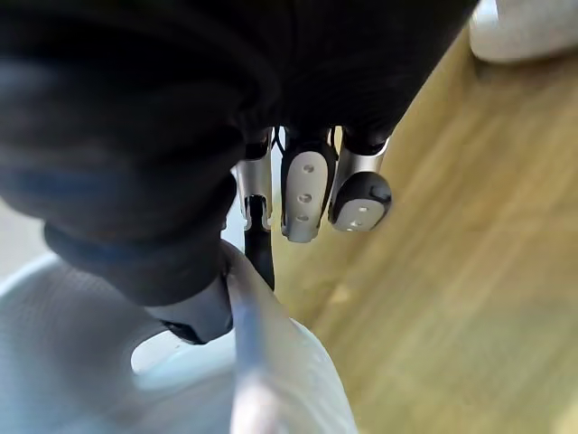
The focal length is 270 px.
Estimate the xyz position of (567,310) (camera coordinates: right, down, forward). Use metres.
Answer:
(0.085, 0.025, 0.079)

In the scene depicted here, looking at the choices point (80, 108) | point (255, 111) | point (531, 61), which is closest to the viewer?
point (80, 108)

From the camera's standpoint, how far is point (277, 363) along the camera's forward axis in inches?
2.80

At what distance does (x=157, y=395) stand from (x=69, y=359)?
0.104ft

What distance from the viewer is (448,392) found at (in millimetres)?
94

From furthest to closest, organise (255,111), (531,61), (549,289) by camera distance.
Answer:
(531,61) > (549,289) > (255,111)

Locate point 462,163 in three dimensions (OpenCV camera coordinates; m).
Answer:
(0.088, -0.031, 0.132)

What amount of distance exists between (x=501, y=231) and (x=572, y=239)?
0.02 metres

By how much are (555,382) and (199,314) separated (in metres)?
0.10

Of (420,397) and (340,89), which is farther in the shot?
(420,397)

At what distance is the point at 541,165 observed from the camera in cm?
10.1

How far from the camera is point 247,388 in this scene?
0.07m

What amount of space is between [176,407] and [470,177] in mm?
152

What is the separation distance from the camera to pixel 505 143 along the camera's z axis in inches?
4.61

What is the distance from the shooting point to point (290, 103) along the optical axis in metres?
0.07

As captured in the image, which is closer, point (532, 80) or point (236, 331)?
point (236, 331)

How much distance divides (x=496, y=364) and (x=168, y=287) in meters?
0.10

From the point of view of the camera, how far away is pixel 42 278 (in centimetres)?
7.8

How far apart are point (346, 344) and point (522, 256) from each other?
0.09 meters

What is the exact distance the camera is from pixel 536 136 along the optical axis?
107 millimetres

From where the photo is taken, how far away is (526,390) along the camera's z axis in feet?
0.26

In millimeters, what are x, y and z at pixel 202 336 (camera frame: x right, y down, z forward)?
(-23, 33, 82)

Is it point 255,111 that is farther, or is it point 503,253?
point 503,253
